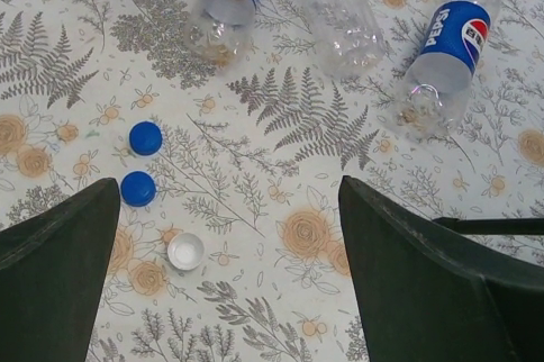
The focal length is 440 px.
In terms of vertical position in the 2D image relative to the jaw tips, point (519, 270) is further down.
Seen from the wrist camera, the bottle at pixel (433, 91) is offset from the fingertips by 19.0 centimeters to the right.
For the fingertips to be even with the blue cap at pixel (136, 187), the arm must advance 12.8 centimeters.
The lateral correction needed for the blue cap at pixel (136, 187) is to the left.
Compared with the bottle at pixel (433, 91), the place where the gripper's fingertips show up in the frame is lower.
